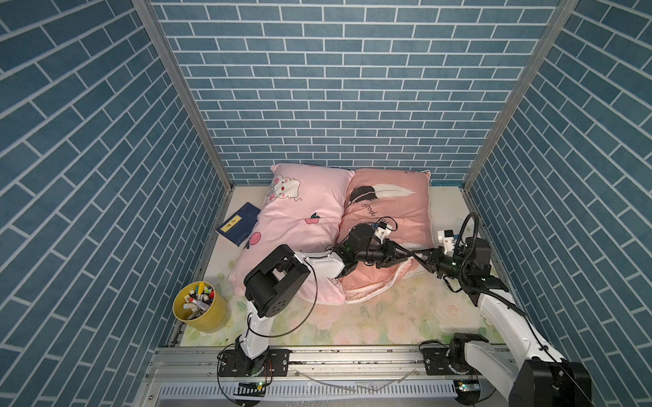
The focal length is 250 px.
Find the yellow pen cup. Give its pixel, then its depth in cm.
(197, 305), 73.8 cm
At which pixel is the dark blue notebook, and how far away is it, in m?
(239, 226), 1.075 m
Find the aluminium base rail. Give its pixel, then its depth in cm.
(392, 376), 73.7 cm
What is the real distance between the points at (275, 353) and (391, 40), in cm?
104.1
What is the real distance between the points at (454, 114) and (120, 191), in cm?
111.7
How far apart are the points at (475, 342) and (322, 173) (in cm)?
83.1
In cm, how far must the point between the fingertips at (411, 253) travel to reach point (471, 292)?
22.8
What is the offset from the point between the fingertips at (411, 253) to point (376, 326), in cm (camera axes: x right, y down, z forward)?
-11.3, 24.2, 0.6
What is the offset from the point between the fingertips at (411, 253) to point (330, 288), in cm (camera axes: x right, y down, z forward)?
-26.1, 11.6, 0.5
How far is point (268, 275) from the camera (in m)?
0.533
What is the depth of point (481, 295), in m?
0.584
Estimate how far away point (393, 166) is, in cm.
118.9
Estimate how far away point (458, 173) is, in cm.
122.9
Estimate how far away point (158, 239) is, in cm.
78.1
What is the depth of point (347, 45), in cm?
79.9
